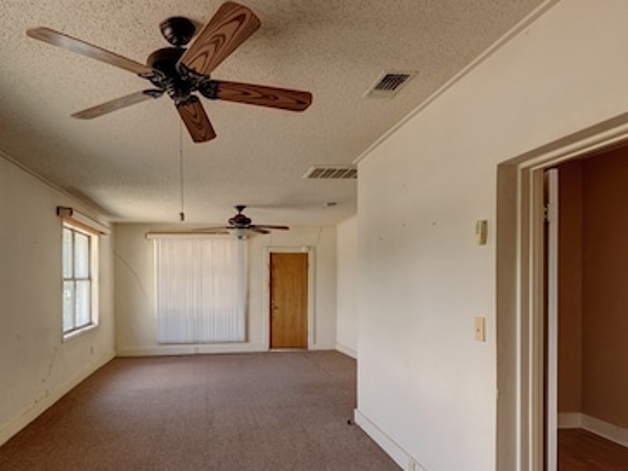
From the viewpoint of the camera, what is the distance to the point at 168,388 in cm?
477

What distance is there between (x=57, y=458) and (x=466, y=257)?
3104mm

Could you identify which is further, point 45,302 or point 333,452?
point 45,302

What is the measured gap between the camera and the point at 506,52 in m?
2.14

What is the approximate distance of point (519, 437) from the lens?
206cm

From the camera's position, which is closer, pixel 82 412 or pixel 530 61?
pixel 530 61

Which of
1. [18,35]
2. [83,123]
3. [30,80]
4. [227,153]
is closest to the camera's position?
[18,35]

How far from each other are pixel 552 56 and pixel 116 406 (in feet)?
14.6

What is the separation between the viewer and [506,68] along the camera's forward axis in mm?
2140

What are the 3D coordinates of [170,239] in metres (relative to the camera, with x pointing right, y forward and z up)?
(-2.62, 7.14, -0.11)

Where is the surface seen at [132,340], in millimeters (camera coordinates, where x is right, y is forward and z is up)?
(-3281, 6840, -1881)

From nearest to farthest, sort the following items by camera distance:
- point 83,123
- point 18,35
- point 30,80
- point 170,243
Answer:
point 18,35 < point 30,80 < point 83,123 < point 170,243

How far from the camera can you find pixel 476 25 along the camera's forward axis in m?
2.01

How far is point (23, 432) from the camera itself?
10.3ft

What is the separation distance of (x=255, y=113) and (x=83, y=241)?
14.0 feet

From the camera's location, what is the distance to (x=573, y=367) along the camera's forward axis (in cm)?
402

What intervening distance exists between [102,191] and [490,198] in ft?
13.7

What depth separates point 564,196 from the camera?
4120 millimetres

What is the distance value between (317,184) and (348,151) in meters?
1.15

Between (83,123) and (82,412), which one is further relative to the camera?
(82,412)

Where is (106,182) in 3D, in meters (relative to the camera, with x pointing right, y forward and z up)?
(-2.27, 4.28, 0.55)

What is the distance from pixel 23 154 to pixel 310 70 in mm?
2620

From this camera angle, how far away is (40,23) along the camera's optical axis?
1.69 metres
